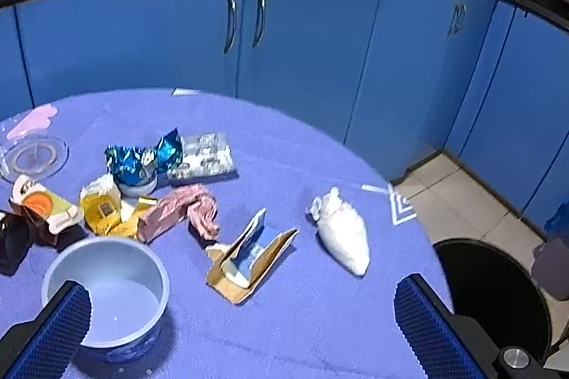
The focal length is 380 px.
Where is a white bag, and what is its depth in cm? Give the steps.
Location: (342, 229)
Edges: (323, 247), (364, 221)
Size in the image = √((364 − 323)² + (247 − 221)²) = 49 px
True size ≈ 4.4 cm
Distance = focal length × true size ÷ size in the image = 380 × 4.4 ÷ 49 = 34.1 cm
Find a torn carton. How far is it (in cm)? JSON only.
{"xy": [252, 257], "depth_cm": 31.5}
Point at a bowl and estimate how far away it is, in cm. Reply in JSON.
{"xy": [113, 297], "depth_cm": 26.6}
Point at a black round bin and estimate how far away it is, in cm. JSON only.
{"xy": [490, 303], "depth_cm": 44.4}
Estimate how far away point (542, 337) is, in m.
0.325
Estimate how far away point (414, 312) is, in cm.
9.3
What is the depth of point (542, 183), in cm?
109.4
